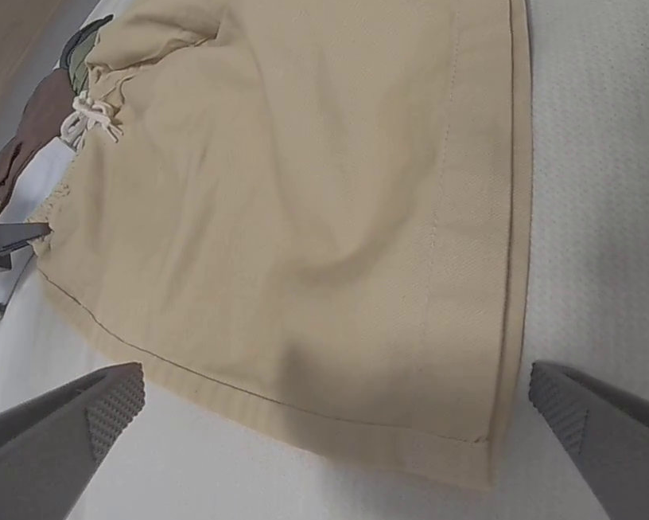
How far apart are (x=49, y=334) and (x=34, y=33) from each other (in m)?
0.964

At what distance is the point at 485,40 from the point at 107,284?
0.259m

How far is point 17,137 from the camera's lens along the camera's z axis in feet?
1.687

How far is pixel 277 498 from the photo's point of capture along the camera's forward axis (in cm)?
13.8

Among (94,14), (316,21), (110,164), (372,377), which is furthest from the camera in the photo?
(94,14)

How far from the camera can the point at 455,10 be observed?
4.93 inches

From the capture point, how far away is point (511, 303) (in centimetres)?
10.6

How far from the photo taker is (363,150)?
0.476 feet

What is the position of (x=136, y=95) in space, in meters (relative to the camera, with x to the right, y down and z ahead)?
(-0.155, -0.127, 0.299)

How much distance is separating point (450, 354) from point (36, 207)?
1.631ft

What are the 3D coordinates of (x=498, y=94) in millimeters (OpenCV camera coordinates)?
(55, -50, 116)

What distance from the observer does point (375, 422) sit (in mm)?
122

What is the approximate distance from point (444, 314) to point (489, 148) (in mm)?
51

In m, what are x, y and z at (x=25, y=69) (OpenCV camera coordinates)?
(-0.772, -0.441, 0.833)

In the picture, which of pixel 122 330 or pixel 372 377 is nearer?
pixel 372 377

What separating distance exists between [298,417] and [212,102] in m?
0.169

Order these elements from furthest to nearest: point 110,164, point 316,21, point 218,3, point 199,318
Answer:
point 110,164 → point 218,3 → point 199,318 → point 316,21

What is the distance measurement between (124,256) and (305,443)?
0.182 meters

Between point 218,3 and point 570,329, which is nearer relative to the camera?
point 570,329

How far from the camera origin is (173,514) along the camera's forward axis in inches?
6.63

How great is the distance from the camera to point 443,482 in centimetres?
10.6

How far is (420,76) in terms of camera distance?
0.131m

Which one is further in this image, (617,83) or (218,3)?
(218,3)
